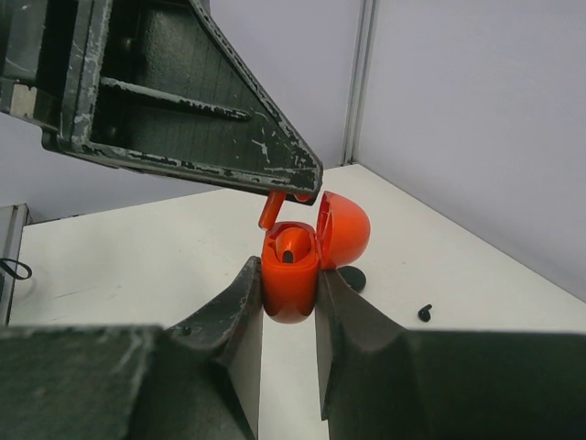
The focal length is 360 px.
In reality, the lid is 0.8 in wide.
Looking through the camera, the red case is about 4.7 in away.
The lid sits 4.7 in from the camera.
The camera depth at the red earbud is 5.4 in.
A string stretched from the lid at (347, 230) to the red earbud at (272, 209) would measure 1.3 in.
